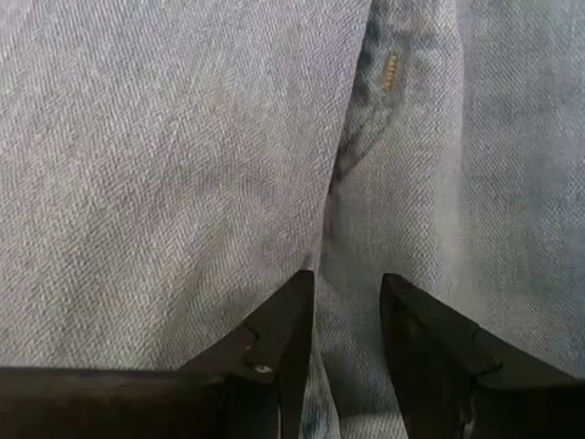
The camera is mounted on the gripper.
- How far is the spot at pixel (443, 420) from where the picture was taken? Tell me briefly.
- Approximately 6.6 cm.
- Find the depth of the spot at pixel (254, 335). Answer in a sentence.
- I'd estimate 6.9 cm.
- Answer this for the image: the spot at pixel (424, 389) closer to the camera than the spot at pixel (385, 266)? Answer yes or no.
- yes
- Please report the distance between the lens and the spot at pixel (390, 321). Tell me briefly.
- Looks like 9.1 cm.
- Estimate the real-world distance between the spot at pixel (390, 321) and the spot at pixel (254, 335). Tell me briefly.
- 3.7 cm
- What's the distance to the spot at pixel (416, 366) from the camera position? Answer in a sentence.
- The spot at pixel (416, 366) sits about 7.7 cm away.
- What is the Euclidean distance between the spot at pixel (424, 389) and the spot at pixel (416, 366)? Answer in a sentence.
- It comes to 0.5 cm.
